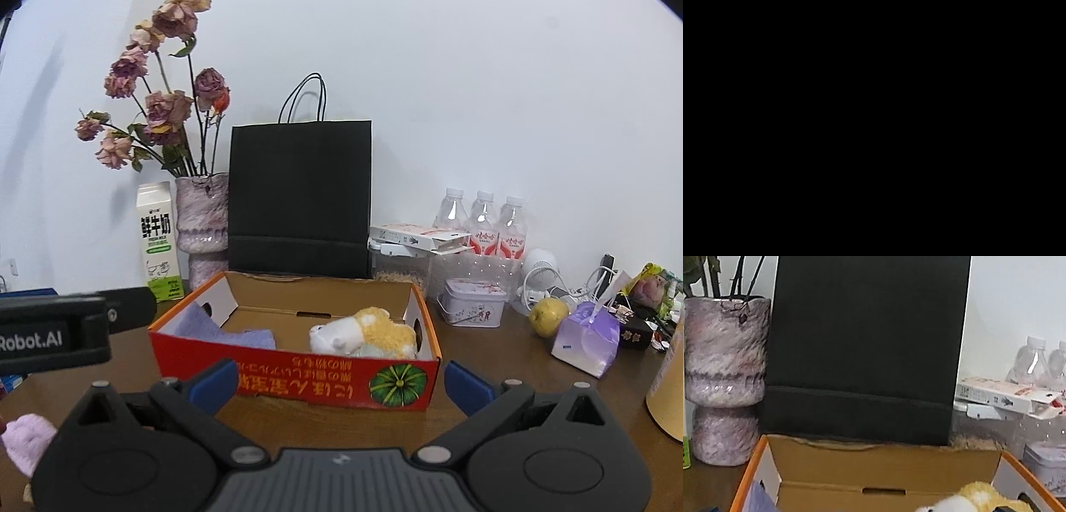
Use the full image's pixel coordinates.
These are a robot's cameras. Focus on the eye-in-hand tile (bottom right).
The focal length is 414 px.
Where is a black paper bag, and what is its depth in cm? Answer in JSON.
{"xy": [865, 344], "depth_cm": 53.1}
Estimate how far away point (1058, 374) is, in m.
0.636
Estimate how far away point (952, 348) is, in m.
0.525
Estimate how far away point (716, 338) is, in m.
0.510
